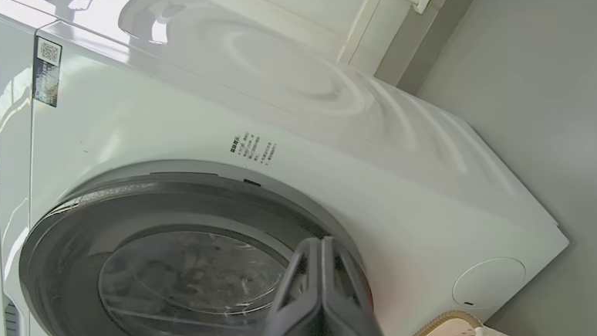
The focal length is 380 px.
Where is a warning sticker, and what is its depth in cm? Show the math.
Position in the image: (250, 144)
Endpoints: (234, 139), (272, 156)
Span in pixels = sqrt((272 - 234)^2 + (156 - 139)^2) = 42 px
Actual span: about 4.5 cm
Distance = focal length * actual span / span in pixels = 380 * 4.5 / 42 = 40.7 cm
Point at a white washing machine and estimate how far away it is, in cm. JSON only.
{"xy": [153, 144], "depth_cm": 40.7}
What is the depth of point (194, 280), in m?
0.571
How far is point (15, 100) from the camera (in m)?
0.384
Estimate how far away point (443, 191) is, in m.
0.446
